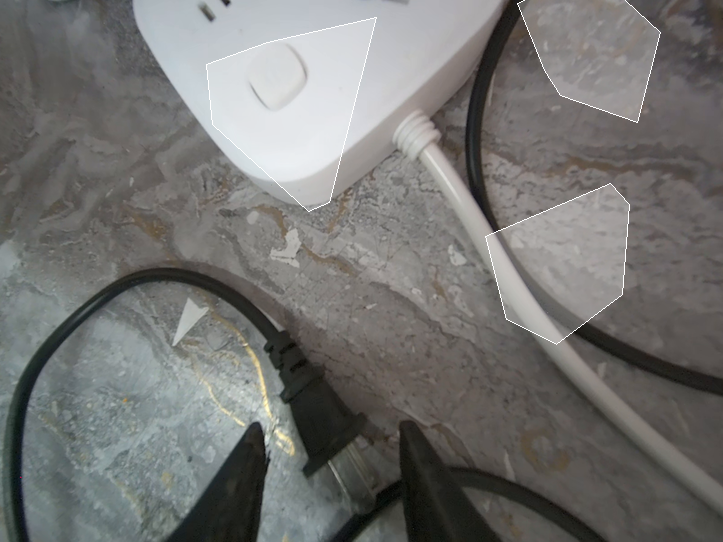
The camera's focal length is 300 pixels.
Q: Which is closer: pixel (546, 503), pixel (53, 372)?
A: pixel (546, 503)
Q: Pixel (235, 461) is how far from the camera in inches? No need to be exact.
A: 3
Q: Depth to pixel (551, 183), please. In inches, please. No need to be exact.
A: 4
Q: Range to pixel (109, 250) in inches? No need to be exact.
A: 5
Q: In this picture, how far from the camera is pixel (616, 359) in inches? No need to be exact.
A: 4
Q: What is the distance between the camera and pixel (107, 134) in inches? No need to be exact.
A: 5
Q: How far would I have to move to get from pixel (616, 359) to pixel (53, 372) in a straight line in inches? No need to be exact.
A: 9
